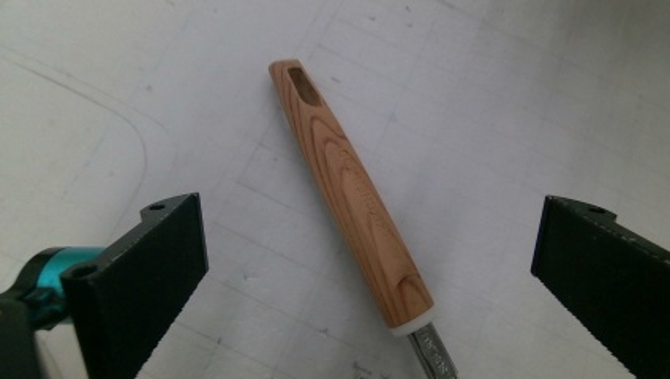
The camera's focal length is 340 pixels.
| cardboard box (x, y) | no cardboard box in this image |
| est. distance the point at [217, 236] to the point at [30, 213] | 7.0 cm |
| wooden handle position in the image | [353, 196] |
